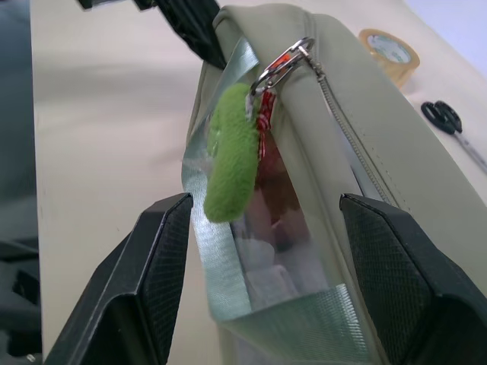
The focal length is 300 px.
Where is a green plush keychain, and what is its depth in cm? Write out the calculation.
Pixel: (233, 133)
Opposite edges: (229, 220), (237, 84)
Size in the image = √((237 - 229)² + (220 - 84)²) = 136 px
Physical size ≈ 6.1 cm
Distance = focal length · physical size / size in the image = 300 · 6.1 / 136 = 13.5 cm
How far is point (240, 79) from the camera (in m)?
0.15
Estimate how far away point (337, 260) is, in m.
0.10
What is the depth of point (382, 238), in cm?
7.4
